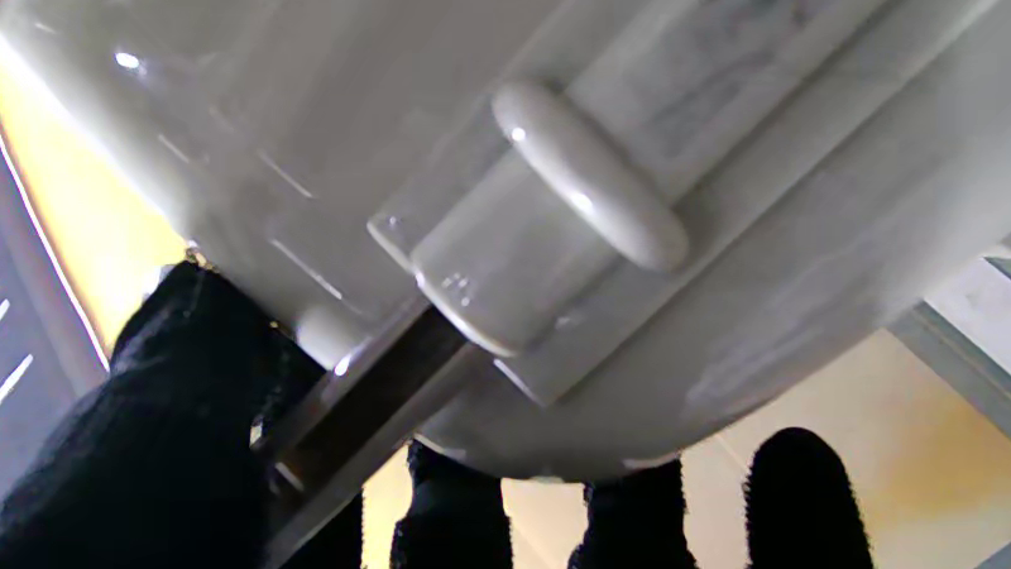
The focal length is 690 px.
**Not the pixel distance, the real one: how far is the dark handle post at <353, 419> from the rounded oval catch at <587, 176>, in mm? Number only.**
39

**How long would the rounded oval catch at <587, 176> be if I held it up to a ruler, in mm? Number only.**
24

